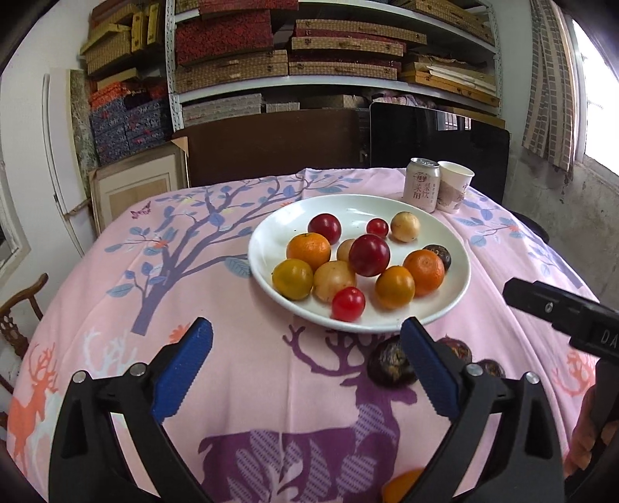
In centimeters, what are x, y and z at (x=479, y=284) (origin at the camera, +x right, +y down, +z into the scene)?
(21.3, 3.6, 23.4)

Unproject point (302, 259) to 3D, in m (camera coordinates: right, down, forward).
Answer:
(-0.003, 0.005, 0.233)

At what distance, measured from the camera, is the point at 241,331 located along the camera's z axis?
207mm

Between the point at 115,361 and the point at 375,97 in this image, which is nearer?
the point at 115,361

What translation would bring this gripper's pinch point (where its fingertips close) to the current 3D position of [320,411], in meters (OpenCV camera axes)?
(0.011, 0.078, 0.015)

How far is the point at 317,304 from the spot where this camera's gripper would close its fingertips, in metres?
0.090

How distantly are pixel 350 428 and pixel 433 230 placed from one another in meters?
0.269

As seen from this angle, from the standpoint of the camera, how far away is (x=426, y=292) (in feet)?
0.689

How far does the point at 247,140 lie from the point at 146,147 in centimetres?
59.1

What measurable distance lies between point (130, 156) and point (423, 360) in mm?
1364

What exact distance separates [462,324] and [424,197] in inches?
9.65

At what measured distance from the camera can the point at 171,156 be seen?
36.11 inches

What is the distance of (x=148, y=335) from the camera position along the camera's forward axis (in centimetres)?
19.7

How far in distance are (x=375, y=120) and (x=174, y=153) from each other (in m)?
0.931

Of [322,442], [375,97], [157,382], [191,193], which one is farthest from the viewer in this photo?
[375,97]

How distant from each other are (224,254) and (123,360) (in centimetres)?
18.6

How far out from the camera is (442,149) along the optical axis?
0.983m

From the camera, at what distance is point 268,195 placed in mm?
446

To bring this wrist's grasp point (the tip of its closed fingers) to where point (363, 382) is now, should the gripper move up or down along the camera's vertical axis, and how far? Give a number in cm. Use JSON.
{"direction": "down", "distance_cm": 6.4}

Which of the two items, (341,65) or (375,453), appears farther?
(341,65)

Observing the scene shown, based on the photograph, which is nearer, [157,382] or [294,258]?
[157,382]

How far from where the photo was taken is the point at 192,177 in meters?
1.009

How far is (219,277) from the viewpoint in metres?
0.267

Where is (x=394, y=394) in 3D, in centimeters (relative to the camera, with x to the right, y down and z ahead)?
(6.7, 10.6, 15.1)

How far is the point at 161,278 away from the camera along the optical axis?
268 mm

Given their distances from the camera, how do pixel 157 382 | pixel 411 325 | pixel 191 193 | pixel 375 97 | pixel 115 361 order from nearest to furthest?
pixel 157 382 → pixel 411 325 → pixel 115 361 → pixel 191 193 → pixel 375 97

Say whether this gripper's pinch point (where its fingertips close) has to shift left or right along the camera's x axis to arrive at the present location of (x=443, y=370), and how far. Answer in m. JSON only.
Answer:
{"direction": "right", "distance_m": 0.050}
